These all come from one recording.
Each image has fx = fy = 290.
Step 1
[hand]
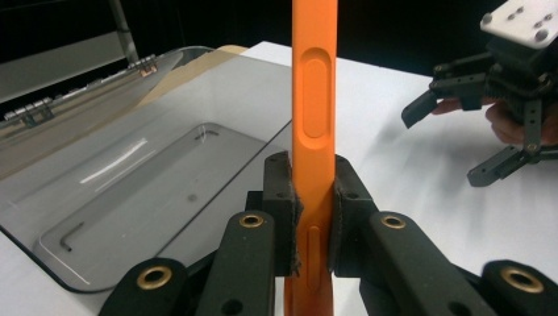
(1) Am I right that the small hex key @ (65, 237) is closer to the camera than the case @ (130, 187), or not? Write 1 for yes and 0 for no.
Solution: 1
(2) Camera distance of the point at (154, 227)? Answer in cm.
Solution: 25.0
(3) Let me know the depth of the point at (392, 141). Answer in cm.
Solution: 35.0
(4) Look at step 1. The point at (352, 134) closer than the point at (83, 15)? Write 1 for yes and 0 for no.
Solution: 1
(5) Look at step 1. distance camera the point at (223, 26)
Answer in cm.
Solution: 140.1
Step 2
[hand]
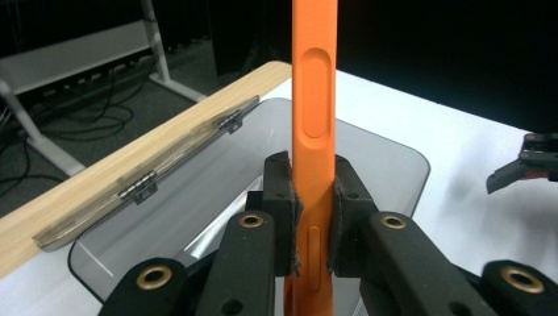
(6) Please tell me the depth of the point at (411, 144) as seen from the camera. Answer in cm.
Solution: 41.7
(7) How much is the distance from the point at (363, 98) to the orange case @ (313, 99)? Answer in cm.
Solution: 44.9
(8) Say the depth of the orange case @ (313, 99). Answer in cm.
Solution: 8.4
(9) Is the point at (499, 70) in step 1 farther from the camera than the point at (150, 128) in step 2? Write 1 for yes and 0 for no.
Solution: 0
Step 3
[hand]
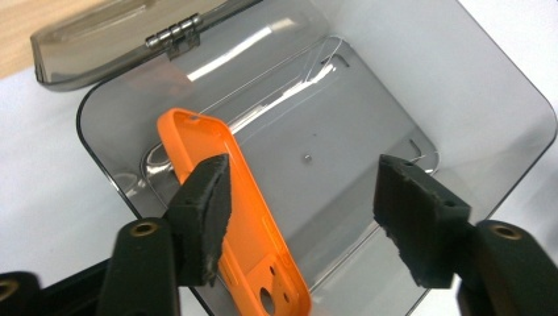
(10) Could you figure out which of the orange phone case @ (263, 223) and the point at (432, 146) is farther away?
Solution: point at (432, 146)
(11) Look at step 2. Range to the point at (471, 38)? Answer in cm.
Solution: 71.5
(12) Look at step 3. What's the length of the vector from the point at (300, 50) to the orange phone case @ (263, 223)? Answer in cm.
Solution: 16.3
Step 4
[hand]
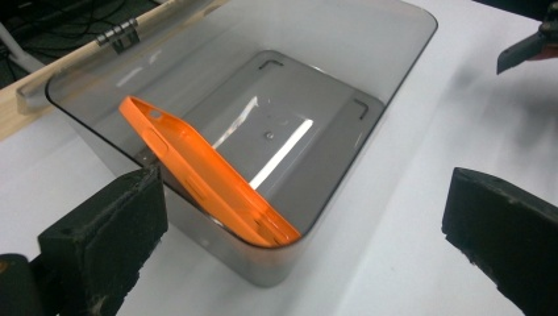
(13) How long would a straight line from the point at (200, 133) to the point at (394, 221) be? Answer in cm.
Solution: 18.7
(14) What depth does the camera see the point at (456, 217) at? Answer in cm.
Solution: 8.3
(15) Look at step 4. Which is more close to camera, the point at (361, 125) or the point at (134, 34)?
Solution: point at (134, 34)
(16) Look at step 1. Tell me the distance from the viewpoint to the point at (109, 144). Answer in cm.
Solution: 29.7
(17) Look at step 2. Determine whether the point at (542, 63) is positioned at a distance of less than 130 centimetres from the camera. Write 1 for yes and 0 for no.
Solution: 1
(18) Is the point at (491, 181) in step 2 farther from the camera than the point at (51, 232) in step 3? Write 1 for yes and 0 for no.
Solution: 1
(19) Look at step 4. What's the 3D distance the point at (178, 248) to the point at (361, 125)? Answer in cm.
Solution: 20.0
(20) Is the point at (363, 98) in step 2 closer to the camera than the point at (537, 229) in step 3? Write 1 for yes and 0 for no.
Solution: 0
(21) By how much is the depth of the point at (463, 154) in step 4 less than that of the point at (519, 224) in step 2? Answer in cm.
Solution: 4.6
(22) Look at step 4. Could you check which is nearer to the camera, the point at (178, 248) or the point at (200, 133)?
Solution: point at (178, 248)
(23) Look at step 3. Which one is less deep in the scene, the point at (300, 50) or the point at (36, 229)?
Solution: point at (36, 229)
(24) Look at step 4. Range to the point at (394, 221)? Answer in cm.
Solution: 23.3
